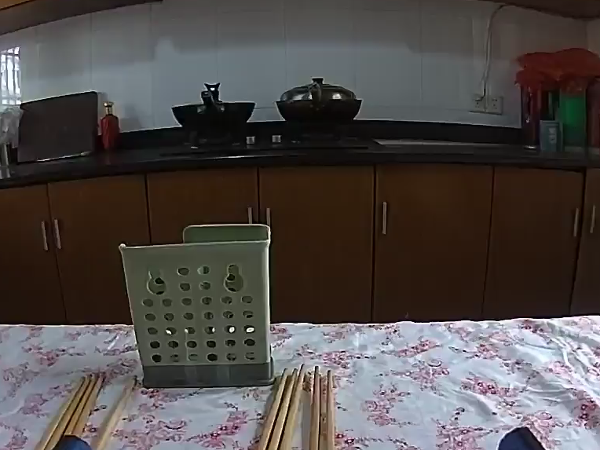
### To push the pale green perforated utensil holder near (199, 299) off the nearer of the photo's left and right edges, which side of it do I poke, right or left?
Right

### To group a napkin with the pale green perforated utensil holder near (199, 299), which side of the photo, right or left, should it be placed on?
Left

